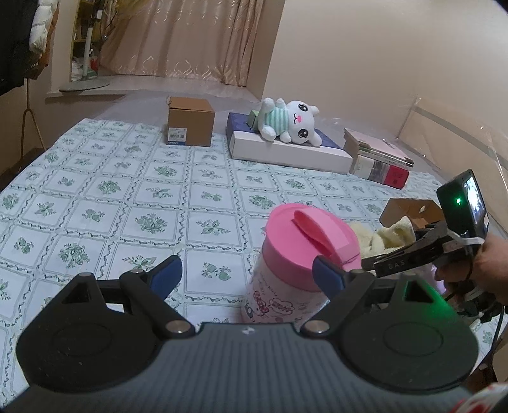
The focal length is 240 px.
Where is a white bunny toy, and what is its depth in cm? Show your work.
Position in the image: (290, 122)
Edges: (257, 117), (314, 124)
Span in pixels = √((314 - 257)² + (124 - 117)²) = 57 px
Real span ≈ 15.2 cm
Depth = focal length × real span / span in pixels = 240 × 15.2 / 57 = 64.0 cm
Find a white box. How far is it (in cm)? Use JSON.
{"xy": [246, 145], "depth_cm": 57.9}
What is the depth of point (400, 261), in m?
0.226
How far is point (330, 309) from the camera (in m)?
0.066
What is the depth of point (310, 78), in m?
1.311
